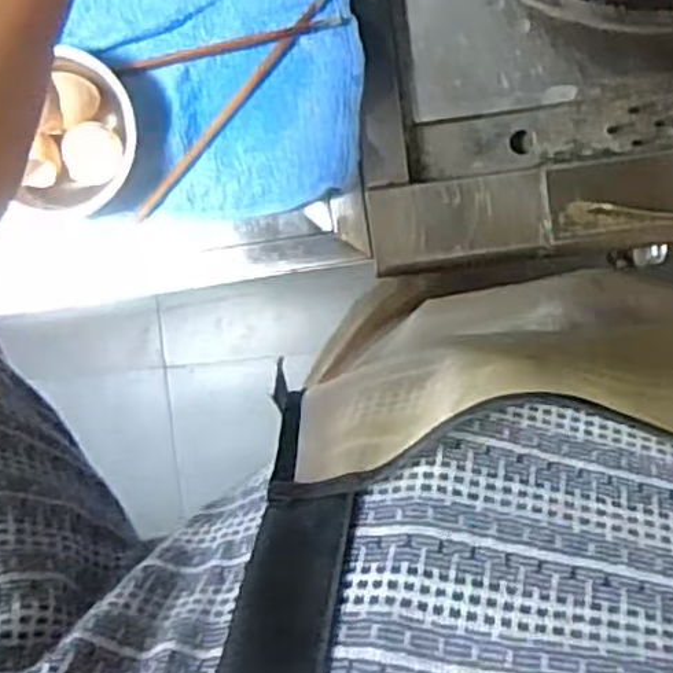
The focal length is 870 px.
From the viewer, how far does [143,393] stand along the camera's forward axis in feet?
4.95

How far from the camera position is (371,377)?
1.012ft

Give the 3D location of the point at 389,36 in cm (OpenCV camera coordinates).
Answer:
(4.2, -23.9, 68.7)

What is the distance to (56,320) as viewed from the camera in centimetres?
148.0

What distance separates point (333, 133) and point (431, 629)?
49.6 centimetres

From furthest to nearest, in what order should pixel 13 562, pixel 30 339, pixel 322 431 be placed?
pixel 30 339 → pixel 322 431 → pixel 13 562

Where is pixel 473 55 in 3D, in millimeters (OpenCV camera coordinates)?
(111, -228, 699)

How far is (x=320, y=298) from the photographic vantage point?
4.998ft

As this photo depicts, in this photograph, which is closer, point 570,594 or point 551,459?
point 570,594

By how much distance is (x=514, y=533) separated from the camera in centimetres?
23.8

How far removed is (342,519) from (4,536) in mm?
98

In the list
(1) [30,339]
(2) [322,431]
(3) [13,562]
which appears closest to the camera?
(3) [13,562]

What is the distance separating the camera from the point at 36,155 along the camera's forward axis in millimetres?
656

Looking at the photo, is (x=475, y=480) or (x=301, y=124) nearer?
(x=475, y=480)

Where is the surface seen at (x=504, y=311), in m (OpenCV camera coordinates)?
(0.092, -0.014, 0.472)

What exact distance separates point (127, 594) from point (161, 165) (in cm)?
47.8

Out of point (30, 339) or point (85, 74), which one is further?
point (30, 339)

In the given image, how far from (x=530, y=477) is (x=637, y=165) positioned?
774mm

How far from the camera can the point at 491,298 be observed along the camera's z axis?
18.58 inches

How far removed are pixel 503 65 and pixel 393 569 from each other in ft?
1.82

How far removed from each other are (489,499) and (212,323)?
1262mm

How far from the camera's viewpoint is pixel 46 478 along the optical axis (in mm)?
282

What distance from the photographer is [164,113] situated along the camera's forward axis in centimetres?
66.8
